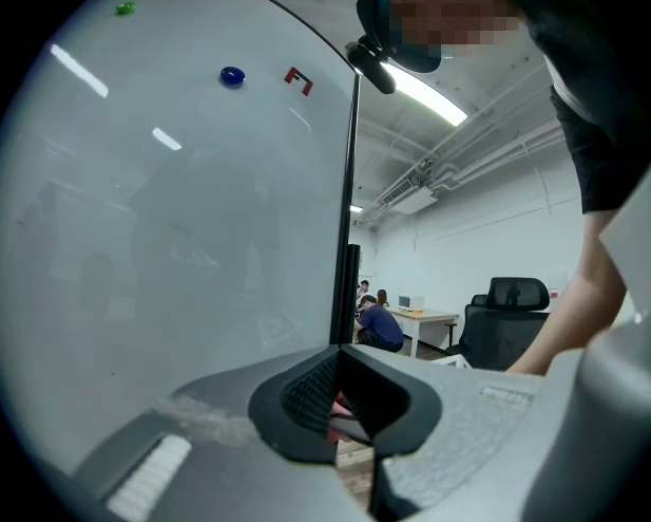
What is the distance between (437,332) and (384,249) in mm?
2646

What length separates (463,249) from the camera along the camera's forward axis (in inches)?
84.07

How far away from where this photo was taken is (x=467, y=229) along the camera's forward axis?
81.30 inches

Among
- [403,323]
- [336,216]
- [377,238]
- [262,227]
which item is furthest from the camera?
[377,238]

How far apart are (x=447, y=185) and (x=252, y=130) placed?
298.7 centimetres

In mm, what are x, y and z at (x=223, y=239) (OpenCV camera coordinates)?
(-92, -20, 131)

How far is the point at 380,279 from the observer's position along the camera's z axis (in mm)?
4472

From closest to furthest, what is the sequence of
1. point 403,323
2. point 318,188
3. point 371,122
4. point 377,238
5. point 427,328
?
point 318,188 < point 371,122 < point 427,328 < point 403,323 < point 377,238

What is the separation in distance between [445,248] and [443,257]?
161 millimetres

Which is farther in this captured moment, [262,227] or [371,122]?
[371,122]

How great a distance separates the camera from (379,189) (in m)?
3.450

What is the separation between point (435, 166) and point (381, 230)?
2667 mm

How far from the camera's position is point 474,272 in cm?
190.7

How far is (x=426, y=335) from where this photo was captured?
8.524 feet

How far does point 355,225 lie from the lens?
14.995 ft

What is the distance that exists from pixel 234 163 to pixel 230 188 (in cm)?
2.8

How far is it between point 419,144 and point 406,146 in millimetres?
213

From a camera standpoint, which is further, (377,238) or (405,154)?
(377,238)

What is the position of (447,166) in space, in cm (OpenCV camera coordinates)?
(187.6, -148.7, 189.9)

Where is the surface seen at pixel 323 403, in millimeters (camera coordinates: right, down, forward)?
(-2, 84, 76)

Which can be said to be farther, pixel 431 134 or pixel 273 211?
pixel 431 134

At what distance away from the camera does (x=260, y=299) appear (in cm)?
15.6

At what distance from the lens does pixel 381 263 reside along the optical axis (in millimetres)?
4536
